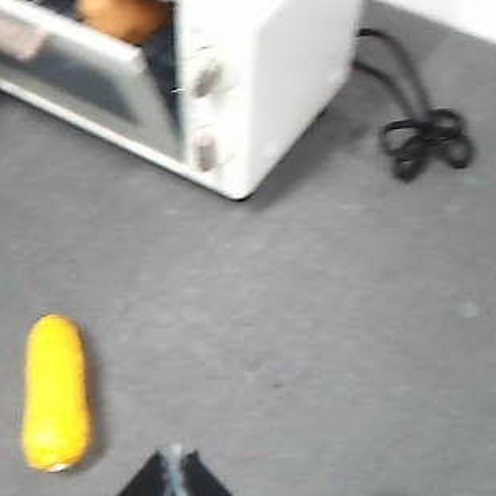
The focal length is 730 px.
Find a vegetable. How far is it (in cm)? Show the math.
Pixel: (57, 419)
Opposite edges: (26, 393), (84, 393)
Size in pixels = 84 - 26 = 58 px
Physical size ≈ 4.3 cm
Distance from the camera = focal length * physical size / size in pixels = 730 * 4.3 / 58 = 54.1 cm
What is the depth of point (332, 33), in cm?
63.8
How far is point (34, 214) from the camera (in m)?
0.677
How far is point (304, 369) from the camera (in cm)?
58.4
